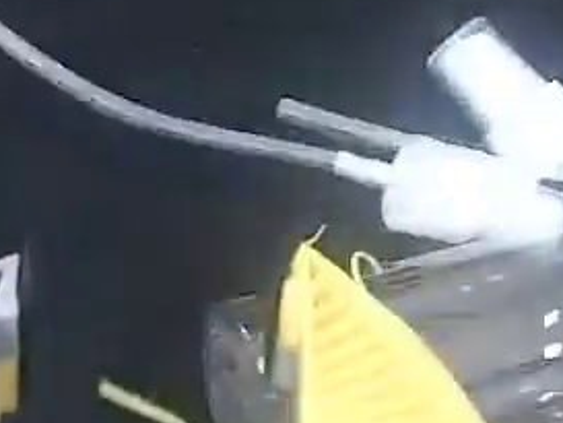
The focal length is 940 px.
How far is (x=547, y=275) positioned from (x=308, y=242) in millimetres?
54

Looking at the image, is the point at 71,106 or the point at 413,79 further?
the point at 413,79

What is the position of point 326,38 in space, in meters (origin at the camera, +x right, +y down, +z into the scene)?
(0.012, -0.047, 0.258)

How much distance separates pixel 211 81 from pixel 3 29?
5.6cm

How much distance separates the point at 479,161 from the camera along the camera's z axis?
241 mm

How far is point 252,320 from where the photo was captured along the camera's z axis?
19.8cm

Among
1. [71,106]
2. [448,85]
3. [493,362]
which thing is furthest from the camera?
[448,85]

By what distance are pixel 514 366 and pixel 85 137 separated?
11.1 cm

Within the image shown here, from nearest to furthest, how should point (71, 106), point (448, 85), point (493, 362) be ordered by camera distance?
point (493, 362) → point (71, 106) → point (448, 85)

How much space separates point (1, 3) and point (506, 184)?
0.445ft

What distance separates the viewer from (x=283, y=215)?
0.779 feet

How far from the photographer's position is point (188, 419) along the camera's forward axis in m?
0.215

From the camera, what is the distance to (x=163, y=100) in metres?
0.239

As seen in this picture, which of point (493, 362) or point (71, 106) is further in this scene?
point (71, 106)

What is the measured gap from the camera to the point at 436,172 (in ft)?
0.778

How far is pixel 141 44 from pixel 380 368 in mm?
150

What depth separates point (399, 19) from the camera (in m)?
0.266

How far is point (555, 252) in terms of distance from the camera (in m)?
0.229

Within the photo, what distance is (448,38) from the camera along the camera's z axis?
0.879ft

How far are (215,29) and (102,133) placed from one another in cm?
4.4

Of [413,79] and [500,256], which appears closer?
[500,256]

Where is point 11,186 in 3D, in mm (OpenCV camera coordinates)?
(-65, -6, 221)

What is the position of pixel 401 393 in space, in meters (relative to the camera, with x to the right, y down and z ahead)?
(0.013, 0.020, 0.111)
